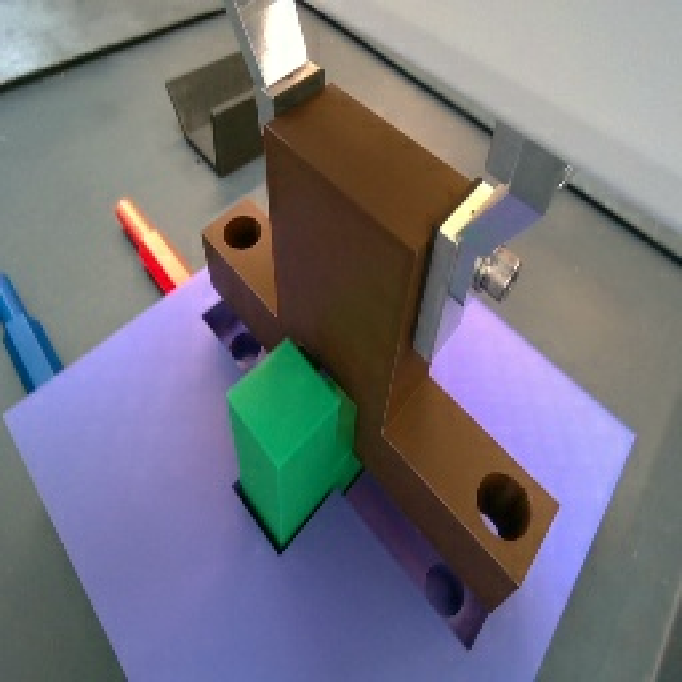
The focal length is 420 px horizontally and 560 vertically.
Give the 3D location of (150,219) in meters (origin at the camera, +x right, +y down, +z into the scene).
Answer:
(-0.156, -0.080, 0.356)

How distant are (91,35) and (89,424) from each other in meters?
0.43

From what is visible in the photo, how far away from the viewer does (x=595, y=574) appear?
239 millimetres

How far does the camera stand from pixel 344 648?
164mm

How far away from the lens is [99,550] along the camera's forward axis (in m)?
0.17

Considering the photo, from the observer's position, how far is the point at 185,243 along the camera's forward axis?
34.5 cm

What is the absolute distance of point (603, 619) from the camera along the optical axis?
227 mm

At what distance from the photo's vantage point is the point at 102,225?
34.8 centimetres

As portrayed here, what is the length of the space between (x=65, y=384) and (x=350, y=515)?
0.499ft

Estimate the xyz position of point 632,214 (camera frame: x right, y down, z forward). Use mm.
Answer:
(286, -93, 395)

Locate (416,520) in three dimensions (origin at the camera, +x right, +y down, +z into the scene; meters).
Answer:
(0.036, 0.057, 0.178)

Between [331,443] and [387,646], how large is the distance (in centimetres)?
6.4

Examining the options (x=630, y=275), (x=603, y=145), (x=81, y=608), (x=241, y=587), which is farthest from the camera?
(x=630, y=275)

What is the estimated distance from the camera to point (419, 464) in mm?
162

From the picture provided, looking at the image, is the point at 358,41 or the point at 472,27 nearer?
the point at 472,27

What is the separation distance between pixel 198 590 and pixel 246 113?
0.31 metres

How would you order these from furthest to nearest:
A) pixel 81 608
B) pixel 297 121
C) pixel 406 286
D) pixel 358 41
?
pixel 358 41 → pixel 81 608 → pixel 297 121 → pixel 406 286

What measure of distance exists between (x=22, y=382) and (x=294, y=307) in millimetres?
199

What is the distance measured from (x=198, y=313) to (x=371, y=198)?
0.15 m

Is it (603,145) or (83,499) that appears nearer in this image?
(603,145)

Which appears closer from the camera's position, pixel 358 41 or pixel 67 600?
pixel 67 600

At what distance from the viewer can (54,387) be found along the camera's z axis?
0.21m

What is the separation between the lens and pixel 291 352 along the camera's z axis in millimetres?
164
